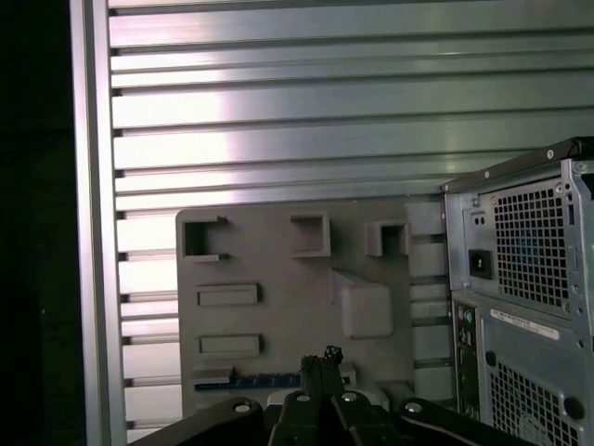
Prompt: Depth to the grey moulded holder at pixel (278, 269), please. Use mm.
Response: 343 mm

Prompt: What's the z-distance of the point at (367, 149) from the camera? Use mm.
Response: 355 mm

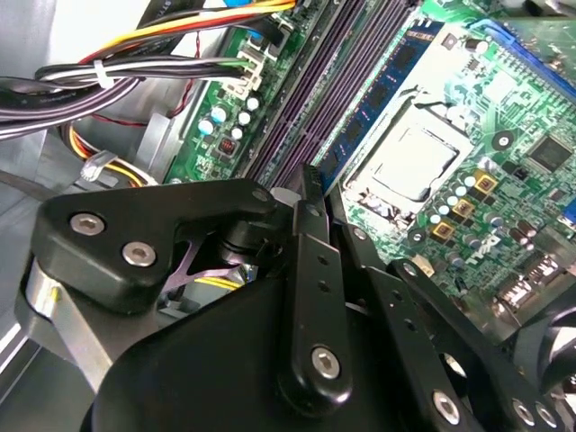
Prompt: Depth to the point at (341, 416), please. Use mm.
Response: 63 mm

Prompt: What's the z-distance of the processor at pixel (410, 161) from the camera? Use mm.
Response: 200 mm

